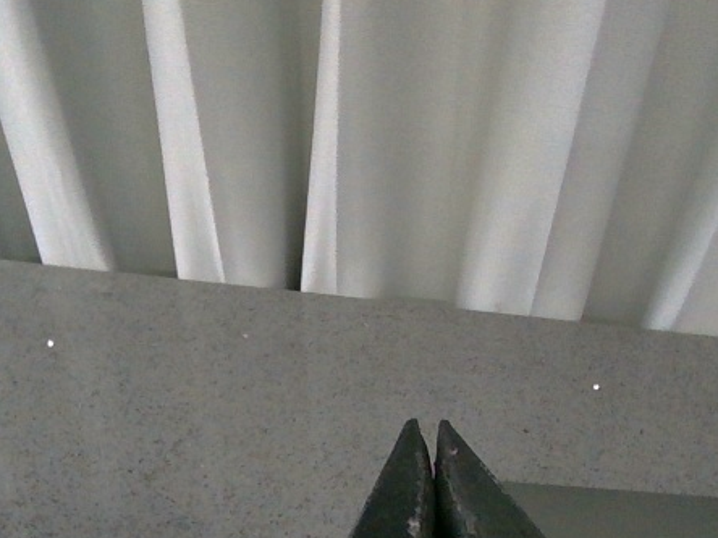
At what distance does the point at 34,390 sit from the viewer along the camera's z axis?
50.0cm

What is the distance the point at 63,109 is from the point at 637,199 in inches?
19.94

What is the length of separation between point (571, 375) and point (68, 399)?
411 millimetres

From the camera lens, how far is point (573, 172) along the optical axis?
1.747ft

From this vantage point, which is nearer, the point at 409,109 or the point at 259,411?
the point at 259,411

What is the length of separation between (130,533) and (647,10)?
49.6 cm

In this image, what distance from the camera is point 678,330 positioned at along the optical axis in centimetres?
61.7

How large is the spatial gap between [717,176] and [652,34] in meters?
0.14

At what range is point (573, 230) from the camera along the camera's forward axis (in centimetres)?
56.5

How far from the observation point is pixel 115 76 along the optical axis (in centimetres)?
57.0

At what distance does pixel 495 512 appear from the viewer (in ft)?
0.24

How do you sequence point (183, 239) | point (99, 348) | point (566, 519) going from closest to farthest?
1. point (566, 519)
2. point (99, 348)
3. point (183, 239)

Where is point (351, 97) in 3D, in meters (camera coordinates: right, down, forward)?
(-0.006, -0.134, 0.516)

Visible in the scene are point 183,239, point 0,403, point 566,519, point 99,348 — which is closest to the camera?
point 566,519

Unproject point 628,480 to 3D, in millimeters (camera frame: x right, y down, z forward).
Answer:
(192, 151, 451)

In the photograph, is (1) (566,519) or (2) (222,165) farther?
(2) (222,165)

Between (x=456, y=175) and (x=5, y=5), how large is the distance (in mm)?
391

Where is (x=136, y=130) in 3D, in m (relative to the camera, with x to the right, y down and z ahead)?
(-0.202, -0.126, 0.593)

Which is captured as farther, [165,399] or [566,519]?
[165,399]

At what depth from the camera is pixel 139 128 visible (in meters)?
0.59

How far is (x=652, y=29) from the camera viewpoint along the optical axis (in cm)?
47.4

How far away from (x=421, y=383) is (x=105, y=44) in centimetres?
39.0

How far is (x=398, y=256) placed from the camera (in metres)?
0.63
